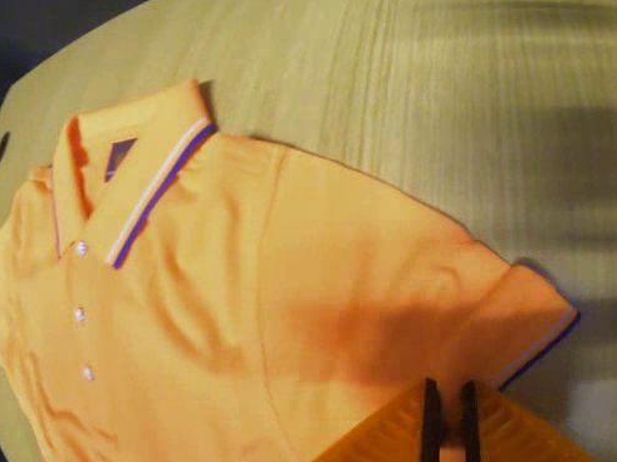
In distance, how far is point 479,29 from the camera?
0.15m

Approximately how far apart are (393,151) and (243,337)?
0.353 ft

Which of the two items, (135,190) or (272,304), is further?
(135,190)

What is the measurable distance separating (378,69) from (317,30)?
5.4cm

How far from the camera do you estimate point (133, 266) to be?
0.21 metres

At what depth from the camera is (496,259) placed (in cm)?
13.0

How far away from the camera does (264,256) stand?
170 mm

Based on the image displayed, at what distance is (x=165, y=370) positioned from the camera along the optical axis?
185 mm

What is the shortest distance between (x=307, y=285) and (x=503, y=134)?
102mm

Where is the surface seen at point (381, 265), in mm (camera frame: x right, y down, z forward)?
(27, 15, 150)

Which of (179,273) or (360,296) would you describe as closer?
(360,296)

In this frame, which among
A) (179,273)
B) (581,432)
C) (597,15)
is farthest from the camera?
(179,273)

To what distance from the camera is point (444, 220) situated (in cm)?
14.2

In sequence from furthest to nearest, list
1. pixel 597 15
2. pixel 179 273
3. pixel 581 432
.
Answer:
pixel 179 273 > pixel 597 15 > pixel 581 432

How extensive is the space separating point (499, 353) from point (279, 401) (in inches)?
3.63

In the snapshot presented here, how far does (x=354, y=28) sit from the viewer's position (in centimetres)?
18.1

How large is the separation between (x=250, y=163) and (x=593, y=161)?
146 millimetres

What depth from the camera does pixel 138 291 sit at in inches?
8.06

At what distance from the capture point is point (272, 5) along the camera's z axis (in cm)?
21.7

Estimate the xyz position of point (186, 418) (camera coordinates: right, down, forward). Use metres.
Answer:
(-0.068, 0.101, 0.174)

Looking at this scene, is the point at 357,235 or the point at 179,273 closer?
the point at 357,235

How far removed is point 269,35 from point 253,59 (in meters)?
0.02

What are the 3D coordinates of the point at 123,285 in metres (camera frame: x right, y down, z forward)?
(-0.108, 0.034, 0.212)
